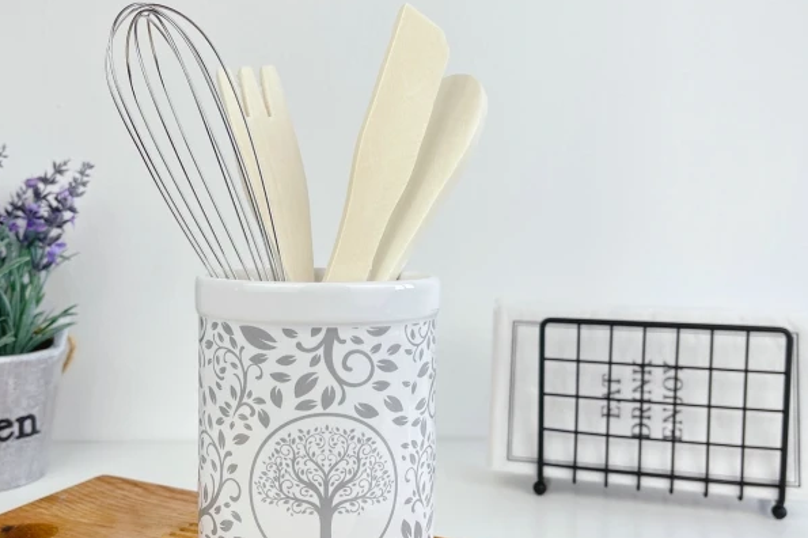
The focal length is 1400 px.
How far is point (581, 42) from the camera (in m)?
0.959
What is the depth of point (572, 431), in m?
0.843
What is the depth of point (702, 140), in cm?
95.8
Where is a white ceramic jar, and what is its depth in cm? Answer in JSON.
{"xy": [315, 462], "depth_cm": 58.8}
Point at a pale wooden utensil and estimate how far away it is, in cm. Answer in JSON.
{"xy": [389, 140], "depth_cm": 58.4}
